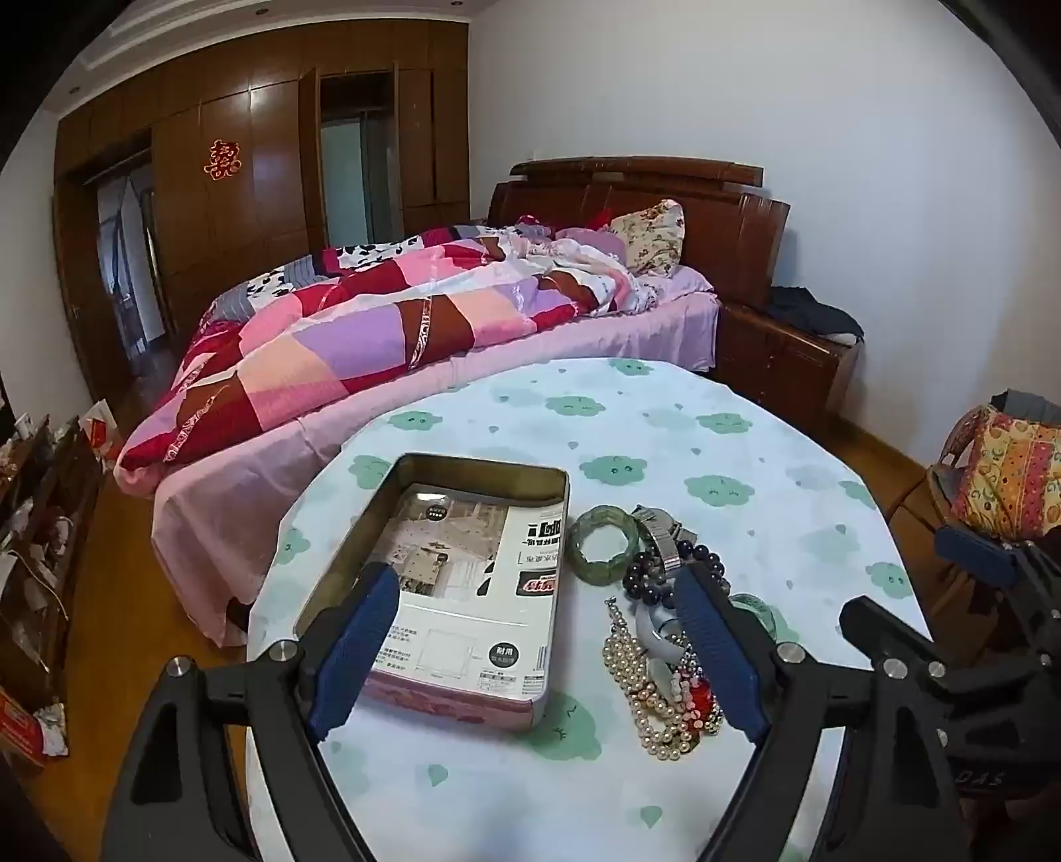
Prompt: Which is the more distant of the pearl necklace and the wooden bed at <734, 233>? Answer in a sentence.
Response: The wooden bed is farther.

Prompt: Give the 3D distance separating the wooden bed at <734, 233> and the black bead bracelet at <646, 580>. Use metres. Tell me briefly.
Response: Roughly 1.646 metres in a straight line.

